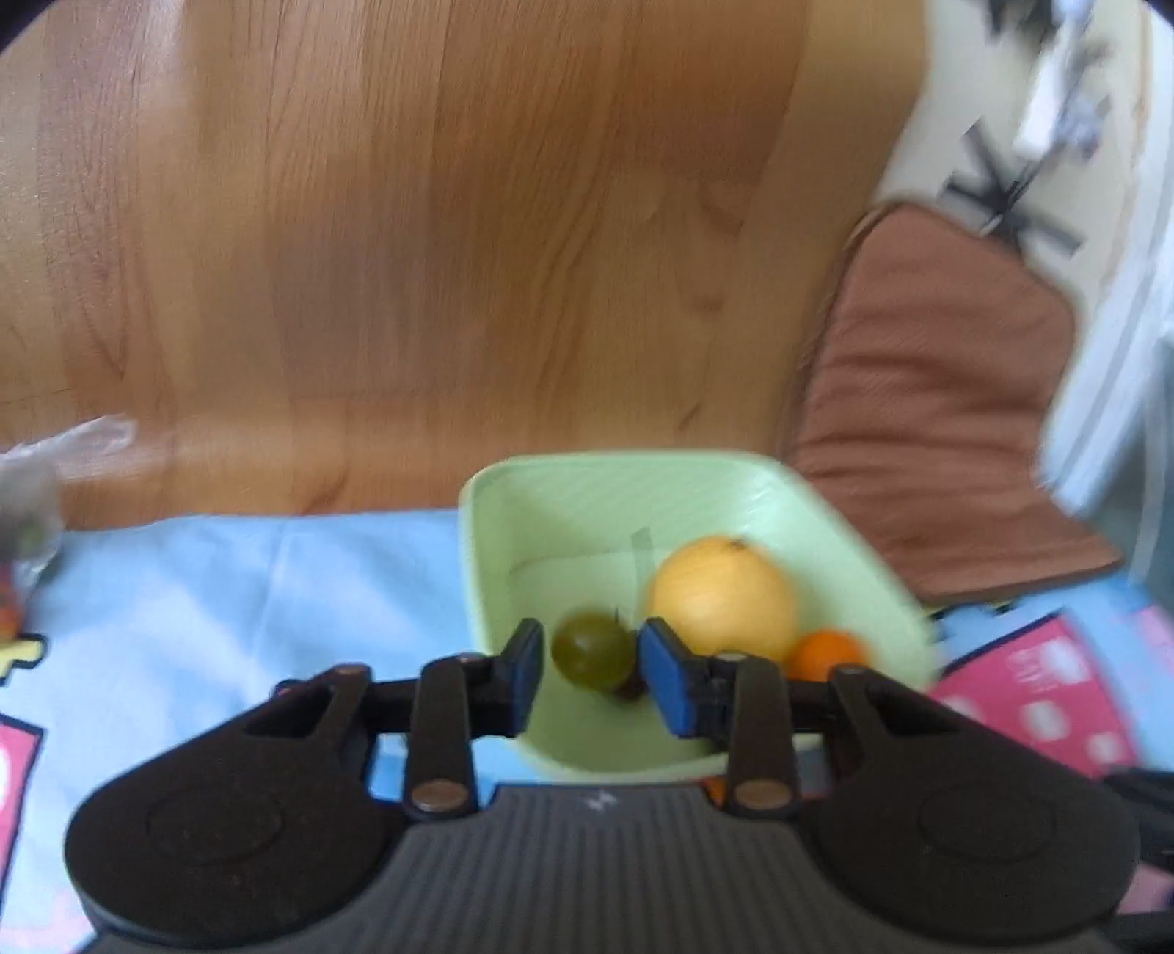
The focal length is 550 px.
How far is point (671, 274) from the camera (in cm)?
30.0
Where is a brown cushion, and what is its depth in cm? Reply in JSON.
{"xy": [943, 352], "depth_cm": 35.6}
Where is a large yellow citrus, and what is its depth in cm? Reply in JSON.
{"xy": [719, 591], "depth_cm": 19.8}
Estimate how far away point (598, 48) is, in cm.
19.4
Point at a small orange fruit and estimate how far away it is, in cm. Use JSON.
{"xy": [821, 650], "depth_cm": 20.1}
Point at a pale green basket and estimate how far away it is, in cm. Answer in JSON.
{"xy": [548, 528], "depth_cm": 27.6}
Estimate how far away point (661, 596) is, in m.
0.21
